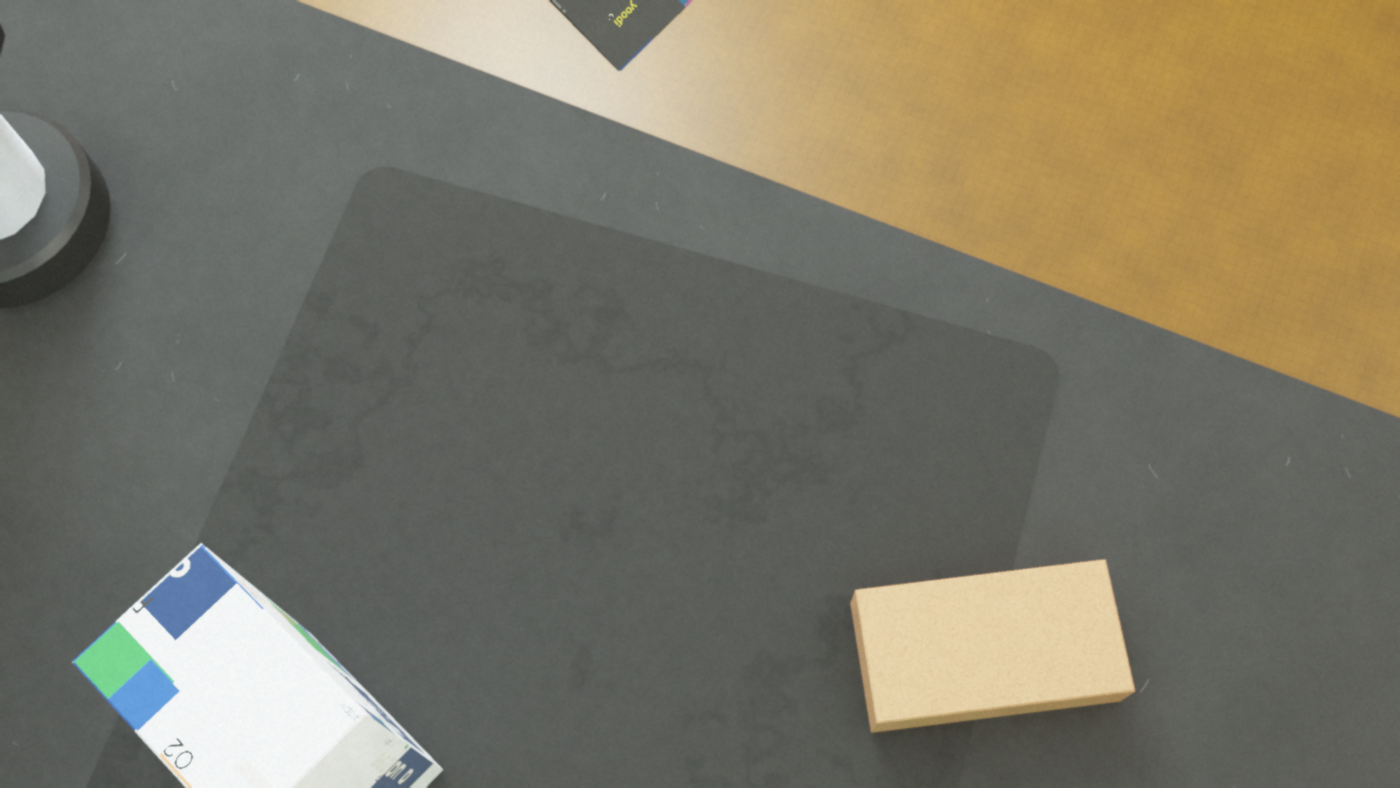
Find the depth of the point at (1067, 691). Measure in centimetres.
=> 67.8 cm
Find the depth of the box seen at (990, 646). Measure in centimetres.
=> 68.6 cm
Find the depth of the point at (1001, 588). Measure in centimetres.
=> 69.5 cm
Find the depth of the point at (893, 669). Measure in centimetres.
=> 68.3 cm
